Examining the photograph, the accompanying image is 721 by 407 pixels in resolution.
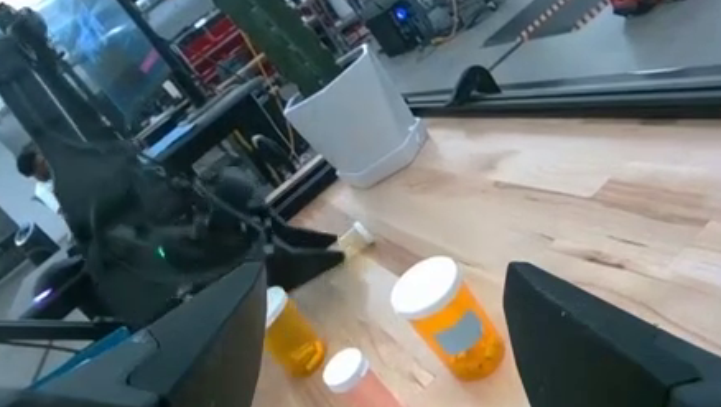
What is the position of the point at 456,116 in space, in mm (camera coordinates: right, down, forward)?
(126, -116, 709)

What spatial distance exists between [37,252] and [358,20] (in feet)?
11.417

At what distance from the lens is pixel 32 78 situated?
19.66 inches

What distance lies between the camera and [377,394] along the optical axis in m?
0.314

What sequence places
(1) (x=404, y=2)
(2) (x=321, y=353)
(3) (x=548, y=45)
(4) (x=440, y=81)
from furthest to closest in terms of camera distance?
1. (1) (x=404, y=2)
2. (4) (x=440, y=81)
3. (3) (x=548, y=45)
4. (2) (x=321, y=353)

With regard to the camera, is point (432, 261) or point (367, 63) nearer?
point (432, 261)

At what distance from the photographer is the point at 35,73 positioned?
0.505 m

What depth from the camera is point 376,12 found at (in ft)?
16.175

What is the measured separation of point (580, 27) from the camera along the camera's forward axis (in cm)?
326.5

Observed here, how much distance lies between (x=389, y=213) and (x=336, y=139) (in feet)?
0.424

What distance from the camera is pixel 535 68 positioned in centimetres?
317.5

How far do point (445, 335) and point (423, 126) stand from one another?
0.439 m

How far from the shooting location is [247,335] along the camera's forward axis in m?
0.090

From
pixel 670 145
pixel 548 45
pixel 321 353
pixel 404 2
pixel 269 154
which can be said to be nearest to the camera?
pixel 670 145

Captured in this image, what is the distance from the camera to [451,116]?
2.368 ft

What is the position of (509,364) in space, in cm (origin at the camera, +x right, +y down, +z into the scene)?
(8.8, 9.6, 32.5)

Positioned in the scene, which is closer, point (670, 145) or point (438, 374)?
point (438, 374)

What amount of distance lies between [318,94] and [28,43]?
12.37 inches

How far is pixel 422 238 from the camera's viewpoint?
507 mm

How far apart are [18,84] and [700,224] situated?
0.576m

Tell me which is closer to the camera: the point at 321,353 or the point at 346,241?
the point at 321,353

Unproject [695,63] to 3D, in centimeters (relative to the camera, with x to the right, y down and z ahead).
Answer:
(135.7, -57.0, 220.3)

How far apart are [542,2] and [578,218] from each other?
4.160m
